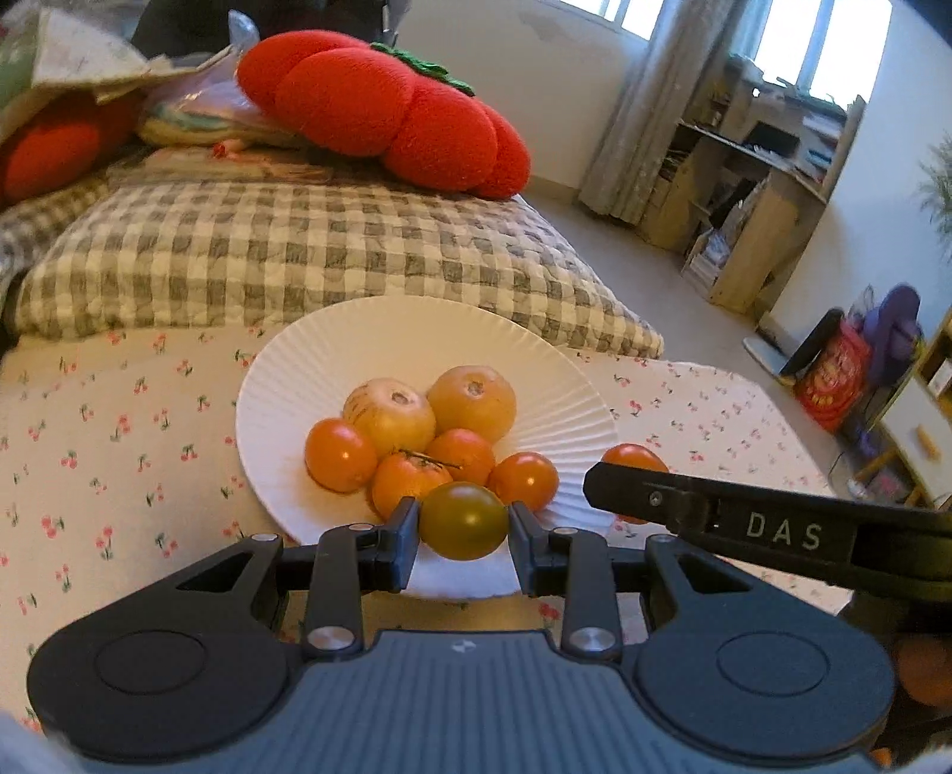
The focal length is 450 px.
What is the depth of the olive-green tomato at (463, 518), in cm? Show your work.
Actual size ≈ 2.7 cm
Edges: (463, 481), (463, 560)
Size in pixels = 560 - 481 = 79 px
Depth = focal length * actual size / size in pixels = 450 * 2.7 / 79 = 15.4 cm
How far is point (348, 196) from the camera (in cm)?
36.5
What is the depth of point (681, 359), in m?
1.268
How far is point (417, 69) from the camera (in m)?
0.385
